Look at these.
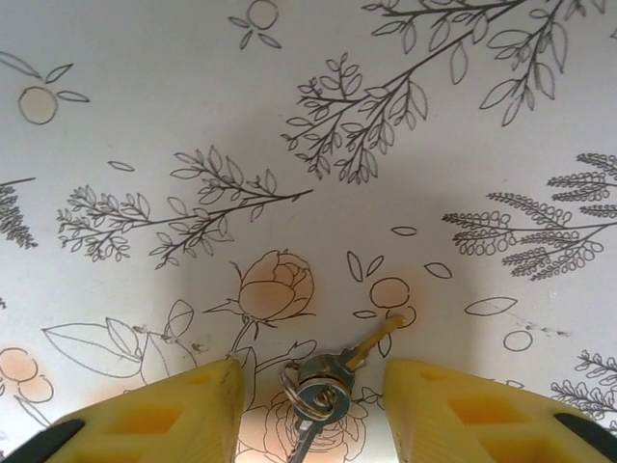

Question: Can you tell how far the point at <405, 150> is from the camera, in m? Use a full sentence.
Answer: In camera coordinates, the point at <405, 150> has a depth of 0.078 m.

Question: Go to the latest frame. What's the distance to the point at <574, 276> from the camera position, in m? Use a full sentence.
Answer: From the lens, the point at <574, 276> is about 0.082 m away.

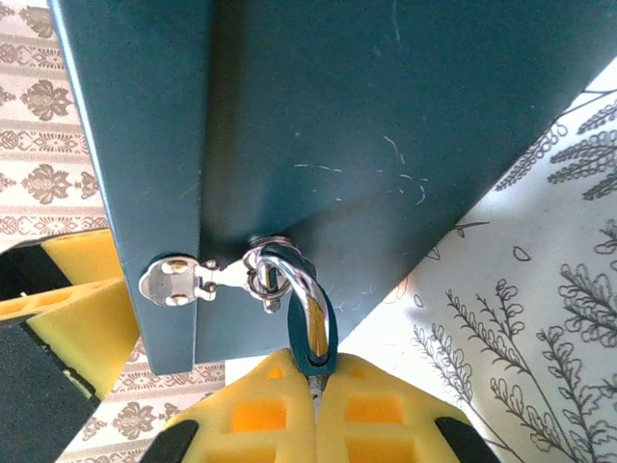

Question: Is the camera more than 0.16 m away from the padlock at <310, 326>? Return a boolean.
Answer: False

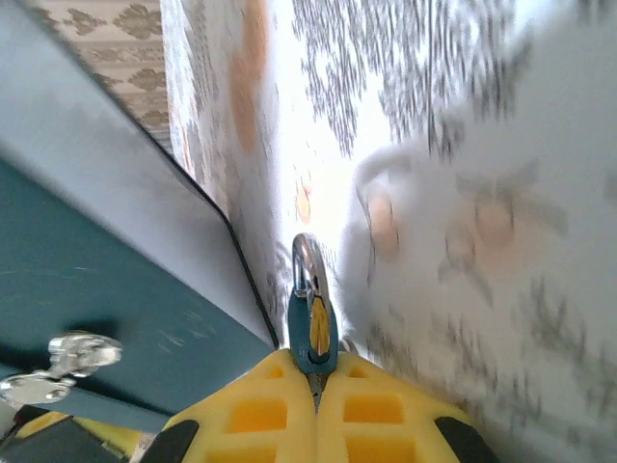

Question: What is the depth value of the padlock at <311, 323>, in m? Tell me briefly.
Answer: The camera depth at the padlock at <311, 323> is 0.084 m.

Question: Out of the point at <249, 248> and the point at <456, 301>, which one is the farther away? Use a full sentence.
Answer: Of the point at <249, 248> and the point at <456, 301>, the camera is farther from the point at <249, 248>.

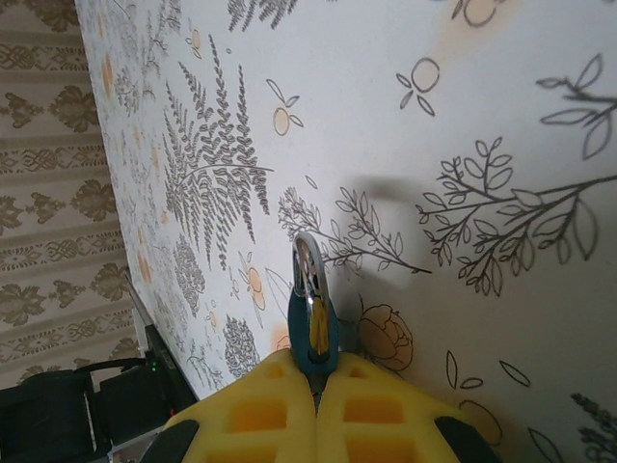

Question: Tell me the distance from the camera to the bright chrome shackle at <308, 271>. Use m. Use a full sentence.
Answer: The camera is separated from the bright chrome shackle at <308, 271> by 0.086 m.

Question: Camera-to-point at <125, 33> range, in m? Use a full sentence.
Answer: The point at <125, 33> has a depth from the camera of 0.262 m.

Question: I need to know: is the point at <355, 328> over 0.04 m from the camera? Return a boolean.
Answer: True

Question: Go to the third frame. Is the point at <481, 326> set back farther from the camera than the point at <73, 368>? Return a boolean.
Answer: False

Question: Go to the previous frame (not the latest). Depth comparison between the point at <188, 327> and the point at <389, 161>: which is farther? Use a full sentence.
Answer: Comparing the point at <389, 161> and the point at <188, 327>, the more distant object is the point at <188, 327>.

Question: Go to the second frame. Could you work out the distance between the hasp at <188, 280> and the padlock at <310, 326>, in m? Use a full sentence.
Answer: The distance from the hasp at <188, 280> to the padlock at <310, 326> is 0.029 m.

